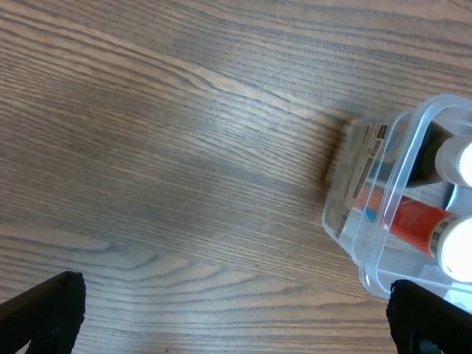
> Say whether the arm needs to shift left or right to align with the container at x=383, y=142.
Pretty sure it's right.
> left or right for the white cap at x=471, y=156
That's right.
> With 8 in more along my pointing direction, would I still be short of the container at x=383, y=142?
No.
